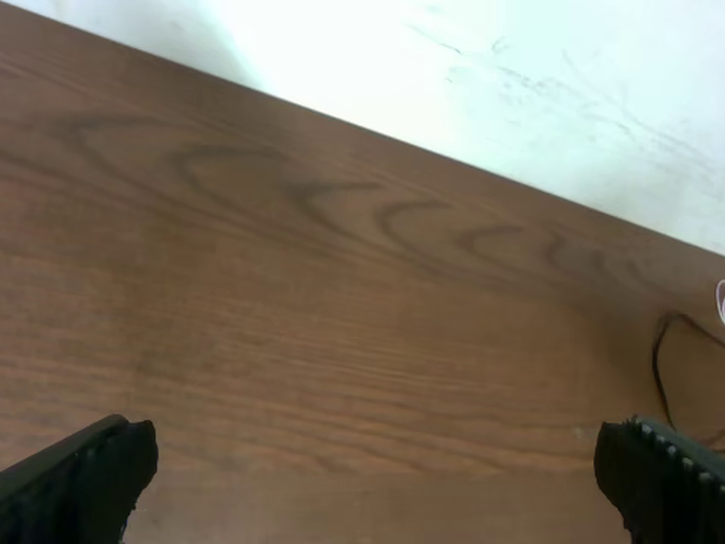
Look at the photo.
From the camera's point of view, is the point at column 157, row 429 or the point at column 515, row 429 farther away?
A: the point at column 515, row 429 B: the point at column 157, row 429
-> A
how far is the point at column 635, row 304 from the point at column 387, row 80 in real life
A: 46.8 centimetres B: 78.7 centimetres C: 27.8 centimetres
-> A
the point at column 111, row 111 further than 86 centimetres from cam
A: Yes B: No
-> B
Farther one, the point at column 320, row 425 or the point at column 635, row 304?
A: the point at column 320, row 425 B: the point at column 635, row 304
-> B
